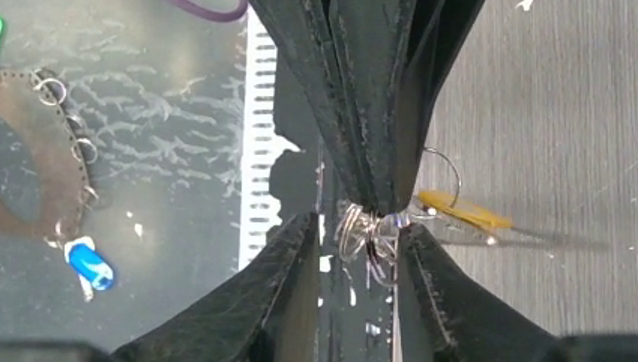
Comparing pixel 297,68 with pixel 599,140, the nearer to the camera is pixel 297,68.
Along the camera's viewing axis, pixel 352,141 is 0.14 meters out.
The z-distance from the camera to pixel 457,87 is 0.49 meters.
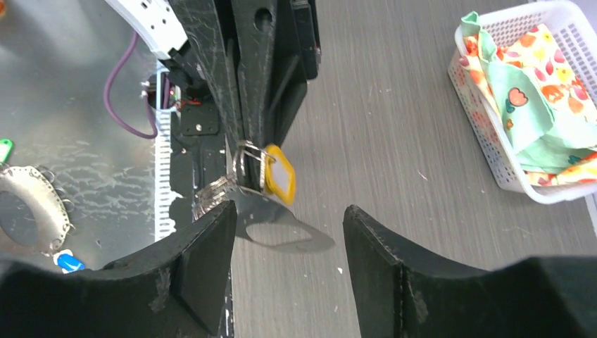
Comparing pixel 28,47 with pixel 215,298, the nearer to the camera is pixel 215,298.
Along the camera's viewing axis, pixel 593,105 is 0.57 meters out.
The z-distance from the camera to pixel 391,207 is 0.57 meters.
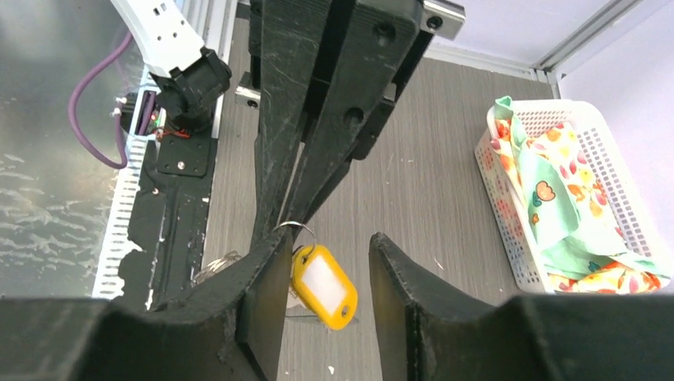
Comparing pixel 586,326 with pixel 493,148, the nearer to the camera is pixel 586,326.
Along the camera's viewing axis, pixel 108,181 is 0.51 meters out.
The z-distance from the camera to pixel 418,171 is 0.67 meters.
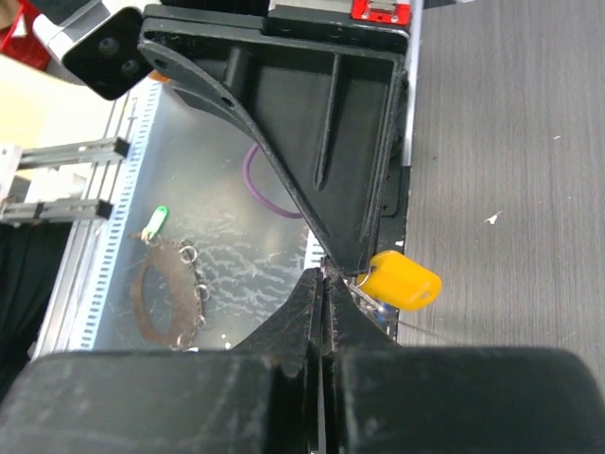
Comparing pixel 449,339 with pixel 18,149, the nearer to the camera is pixel 449,339.
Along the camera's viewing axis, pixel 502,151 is 0.47 meters out.
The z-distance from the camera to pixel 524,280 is 0.42 meters.
